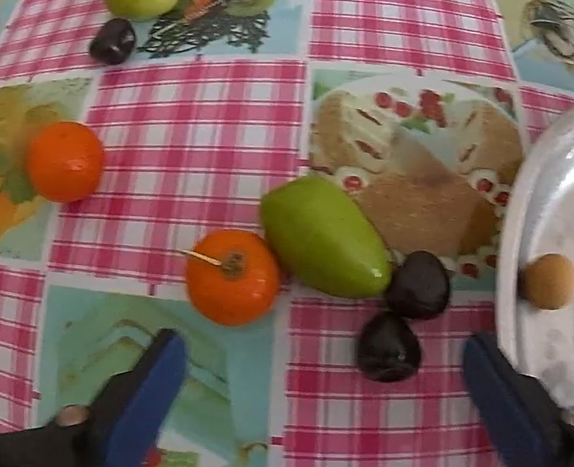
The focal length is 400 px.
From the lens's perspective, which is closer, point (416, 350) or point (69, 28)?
point (416, 350)

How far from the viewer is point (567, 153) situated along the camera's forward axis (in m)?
0.16

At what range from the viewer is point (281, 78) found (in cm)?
20.3

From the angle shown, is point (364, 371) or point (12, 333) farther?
point (12, 333)

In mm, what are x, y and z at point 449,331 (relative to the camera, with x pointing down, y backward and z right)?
(43, -161, 70)

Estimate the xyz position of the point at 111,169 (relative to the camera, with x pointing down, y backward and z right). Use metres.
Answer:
(-0.032, -0.193, -0.092)

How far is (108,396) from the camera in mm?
78

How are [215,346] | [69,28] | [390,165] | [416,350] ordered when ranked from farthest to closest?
[69,28] → [390,165] → [215,346] → [416,350]

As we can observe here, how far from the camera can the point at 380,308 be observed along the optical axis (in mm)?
167

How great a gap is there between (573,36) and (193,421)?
336mm

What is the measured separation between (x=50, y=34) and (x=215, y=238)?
0.730ft

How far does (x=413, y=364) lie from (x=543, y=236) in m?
0.10

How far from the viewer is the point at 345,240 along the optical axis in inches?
5.68

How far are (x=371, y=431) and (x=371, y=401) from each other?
13mm

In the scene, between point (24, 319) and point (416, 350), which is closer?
point (416, 350)

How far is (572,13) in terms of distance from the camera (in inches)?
8.54

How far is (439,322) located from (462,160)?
82 mm

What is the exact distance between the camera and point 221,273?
142 mm

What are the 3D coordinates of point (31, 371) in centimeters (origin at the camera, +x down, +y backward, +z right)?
(6.9, -16.2, -12.8)

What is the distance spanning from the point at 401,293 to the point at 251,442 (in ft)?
0.29

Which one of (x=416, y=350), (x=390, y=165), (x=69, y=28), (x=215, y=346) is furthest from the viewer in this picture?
(x=69, y=28)

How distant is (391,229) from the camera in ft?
0.58

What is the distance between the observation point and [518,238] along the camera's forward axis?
0.14m
